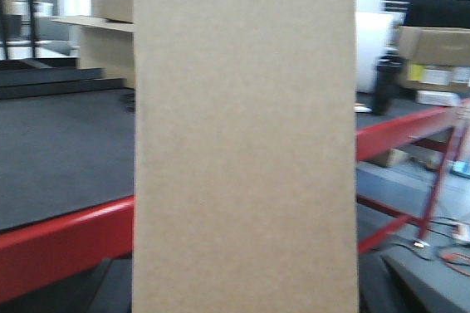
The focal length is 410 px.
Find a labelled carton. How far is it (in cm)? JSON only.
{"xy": [442, 46], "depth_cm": 155.7}
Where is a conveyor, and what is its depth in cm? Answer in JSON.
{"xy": [50, 161], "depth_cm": 93.7}
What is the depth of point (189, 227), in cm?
8.7
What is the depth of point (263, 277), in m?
0.088
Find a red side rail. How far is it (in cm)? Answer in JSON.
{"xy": [50, 245], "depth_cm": 66.3}
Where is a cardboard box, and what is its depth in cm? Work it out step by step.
Position in the image: (247, 186)
Endpoints: (134, 185), (354, 185)
Size in pixels = 354 − 134 = 220 px
Physical size ≈ 4.8 cm
Distance from the camera = focal length × physical size / size in pixels = 410 × 4.8 / 220 = 8.9 cm
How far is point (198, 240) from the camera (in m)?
0.087
